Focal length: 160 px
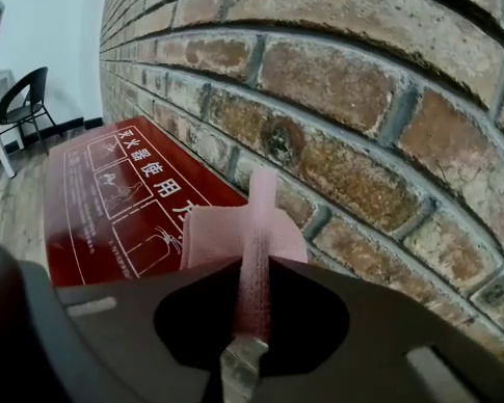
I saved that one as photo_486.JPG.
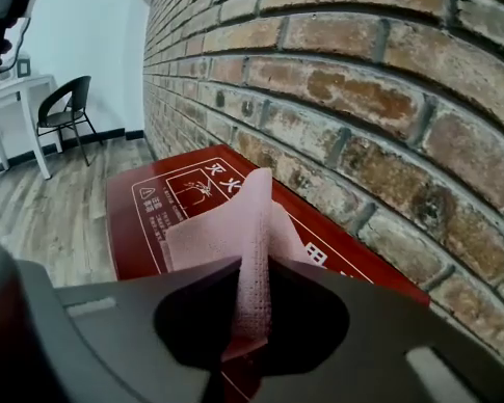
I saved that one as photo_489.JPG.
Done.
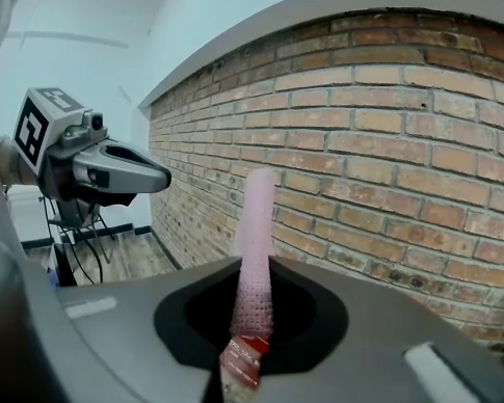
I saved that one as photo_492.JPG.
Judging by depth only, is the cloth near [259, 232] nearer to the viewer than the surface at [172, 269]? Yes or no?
Yes
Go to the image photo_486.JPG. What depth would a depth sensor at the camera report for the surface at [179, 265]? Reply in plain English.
From where the picture was taken, the surface at [179, 265] is about 11.6 cm away.
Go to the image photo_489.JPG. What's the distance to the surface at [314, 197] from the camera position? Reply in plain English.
The depth of the surface at [314, 197] is 19.2 cm.
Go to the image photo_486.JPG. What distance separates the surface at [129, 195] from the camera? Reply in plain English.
The surface at [129, 195] appears at a camera distance of 13.5 cm.
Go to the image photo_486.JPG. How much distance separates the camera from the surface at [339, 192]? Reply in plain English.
From where the picture was taken, the surface at [339, 192] is about 12.0 cm away.
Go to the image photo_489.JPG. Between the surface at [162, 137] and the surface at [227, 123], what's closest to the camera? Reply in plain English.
Between the surface at [162, 137] and the surface at [227, 123], the one more in the foreground is the surface at [227, 123].
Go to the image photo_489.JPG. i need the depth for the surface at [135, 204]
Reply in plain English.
The depth of the surface at [135, 204] is 14.5 cm.
